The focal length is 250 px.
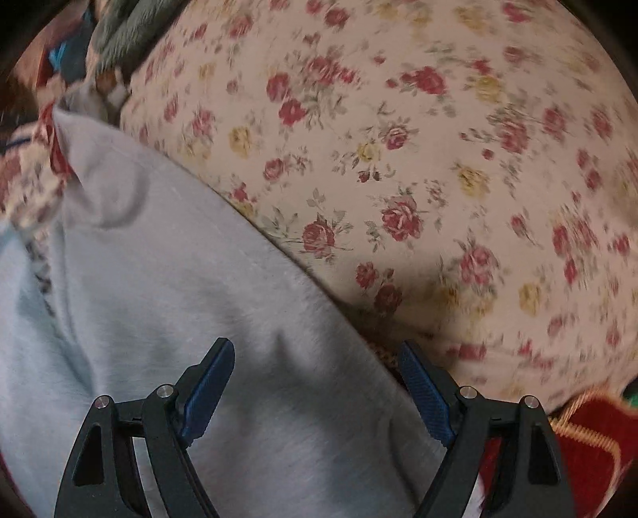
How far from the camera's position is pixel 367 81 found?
124mm

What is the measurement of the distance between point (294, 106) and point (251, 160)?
0.052 m

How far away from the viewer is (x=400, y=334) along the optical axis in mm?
165

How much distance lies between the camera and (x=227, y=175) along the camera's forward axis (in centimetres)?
17.9

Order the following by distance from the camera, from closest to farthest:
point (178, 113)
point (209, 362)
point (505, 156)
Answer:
point (209, 362)
point (505, 156)
point (178, 113)

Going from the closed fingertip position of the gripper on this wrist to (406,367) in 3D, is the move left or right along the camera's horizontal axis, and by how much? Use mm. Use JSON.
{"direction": "right", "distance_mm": 41}

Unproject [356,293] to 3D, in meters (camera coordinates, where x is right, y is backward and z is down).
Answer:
(0.029, -0.169, 0.013)

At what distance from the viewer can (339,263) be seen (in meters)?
0.168

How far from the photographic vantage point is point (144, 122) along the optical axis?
0.199 metres

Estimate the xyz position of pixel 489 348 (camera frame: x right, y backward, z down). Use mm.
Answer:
(128, -141, 55)

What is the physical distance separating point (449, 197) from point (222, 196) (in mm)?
171

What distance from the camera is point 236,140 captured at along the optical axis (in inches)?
6.58

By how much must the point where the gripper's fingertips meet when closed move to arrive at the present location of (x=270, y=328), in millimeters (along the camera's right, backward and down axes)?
(-32, -39, 2)

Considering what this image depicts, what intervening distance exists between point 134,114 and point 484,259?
41.1 cm

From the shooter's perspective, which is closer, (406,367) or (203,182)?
(406,367)

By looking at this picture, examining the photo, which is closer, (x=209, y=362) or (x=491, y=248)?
(x=209, y=362)

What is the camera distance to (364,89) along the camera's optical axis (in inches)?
4.98

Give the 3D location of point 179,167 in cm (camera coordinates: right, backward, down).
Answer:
(-13.3, -19.7, -10.5)

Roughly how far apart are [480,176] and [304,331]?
6.20 inches

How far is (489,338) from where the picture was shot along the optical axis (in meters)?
0.140

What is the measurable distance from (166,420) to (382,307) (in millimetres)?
145

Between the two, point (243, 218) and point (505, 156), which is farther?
point (243, 218)

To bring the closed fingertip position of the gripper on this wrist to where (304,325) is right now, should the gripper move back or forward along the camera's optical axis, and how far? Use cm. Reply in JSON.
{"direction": "forward", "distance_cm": 3.5}

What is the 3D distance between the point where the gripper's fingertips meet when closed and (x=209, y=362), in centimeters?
6.0

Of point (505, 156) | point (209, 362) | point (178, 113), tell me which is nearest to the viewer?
point (209, 362)

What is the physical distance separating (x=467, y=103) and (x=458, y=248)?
0.331 feet

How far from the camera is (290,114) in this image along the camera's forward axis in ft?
0.484
